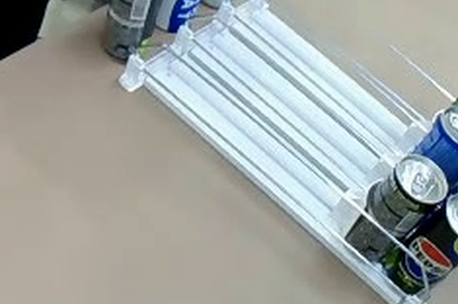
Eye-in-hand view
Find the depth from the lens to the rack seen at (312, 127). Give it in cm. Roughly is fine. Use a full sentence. The rack seen at (312, 127) lies at roughly 76 cm from the camera.
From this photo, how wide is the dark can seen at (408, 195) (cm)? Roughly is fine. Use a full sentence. The estimated width of the dark can seen at (408, 195) is 5 cm.
